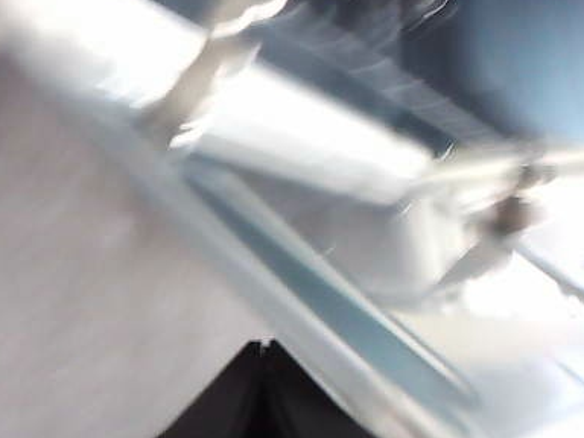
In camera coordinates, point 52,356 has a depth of 23.5 centimetres.
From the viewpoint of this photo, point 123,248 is 26.6 centimetres away.
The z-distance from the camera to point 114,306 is 26.0 centimetres.
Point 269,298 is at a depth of 16.4 centimetres.
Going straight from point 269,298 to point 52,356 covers 10.8 centimetres.
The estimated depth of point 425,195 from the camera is 40.9 centimetres.
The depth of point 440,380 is 16.6 centimetres.
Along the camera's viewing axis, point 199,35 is 20.5 centimetres out.
